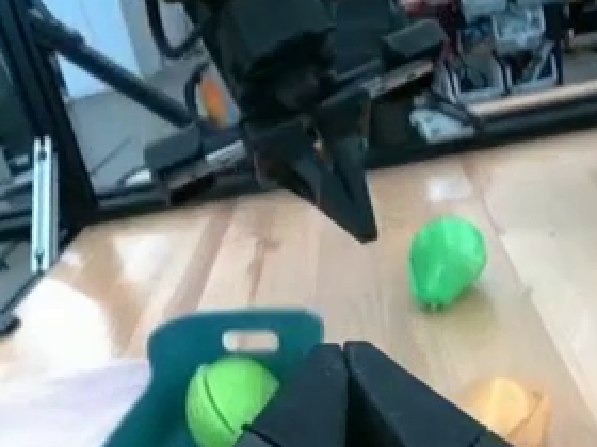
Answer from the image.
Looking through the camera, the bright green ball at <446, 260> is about 44.0cm away.
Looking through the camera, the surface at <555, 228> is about 51.8cm away.
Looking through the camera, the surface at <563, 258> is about 47.4cm away.
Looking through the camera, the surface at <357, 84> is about 38.9cm away.
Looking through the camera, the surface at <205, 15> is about 38.9cm away.
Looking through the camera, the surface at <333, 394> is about 8.3cm away.
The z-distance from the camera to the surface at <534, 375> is 36.6cm.
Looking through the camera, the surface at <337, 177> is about 37.7cm away.
